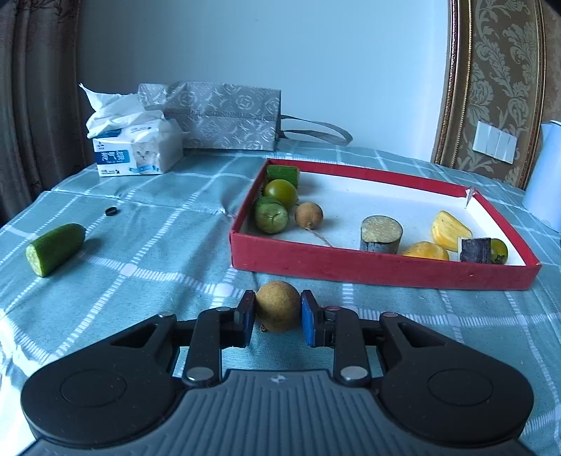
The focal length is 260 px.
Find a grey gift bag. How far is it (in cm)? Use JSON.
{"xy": [217, 116], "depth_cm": 44.4}
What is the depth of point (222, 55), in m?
0.632
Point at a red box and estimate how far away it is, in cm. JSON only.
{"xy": [259, 254], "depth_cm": 18.7}
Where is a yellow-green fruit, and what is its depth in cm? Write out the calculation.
Location: (277, 309)
Opposite edges: (278, 281), (278, 332)
Size in pixels = 332 − 281 = 51 px
Physical size ≈ 2.8 cm
Distance from the camera = focal length × physical size / size in pixels = 260 × 2.8 / 51 = 14.3 cm
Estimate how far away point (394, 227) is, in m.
0.204
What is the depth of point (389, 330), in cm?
7.9
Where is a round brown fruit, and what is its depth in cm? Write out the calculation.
Location: (308, 214)
Opposite edges: (294, 215), (323, 215)
Size in pixels = 323 − 294 = 29 px
Physical size ≈ 2.7 cm
Distance from the camera = focal length × physical size / size in pixels = 260 × 2.7 / 29 = 24.2 cm
